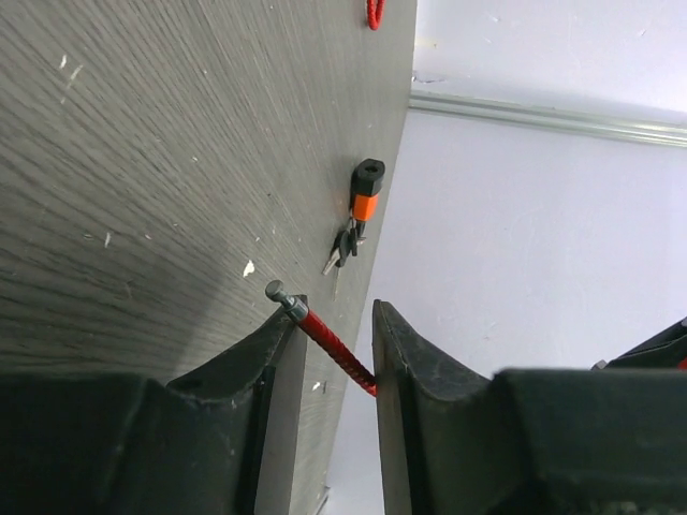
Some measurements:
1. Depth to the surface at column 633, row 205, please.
around 29.4 in
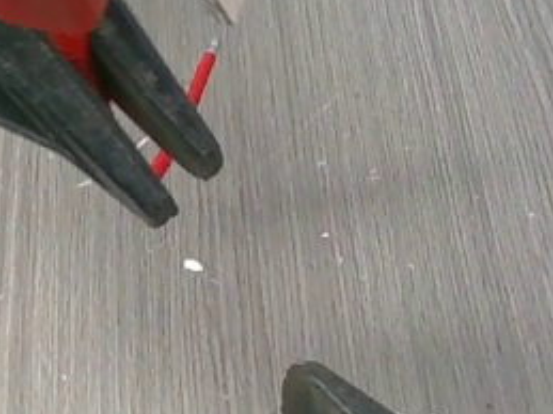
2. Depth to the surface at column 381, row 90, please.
around 15.2 in
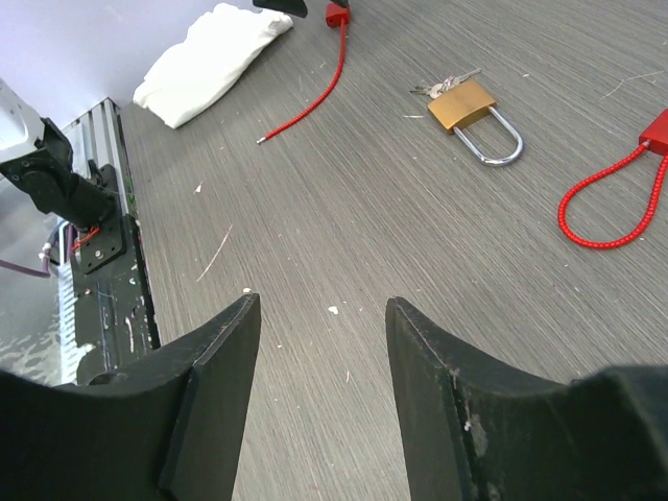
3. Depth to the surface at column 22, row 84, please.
around 28.1 in
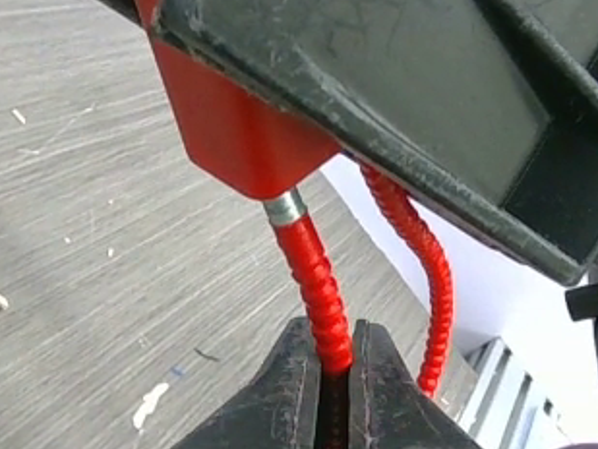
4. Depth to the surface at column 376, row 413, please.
around 3.7 in
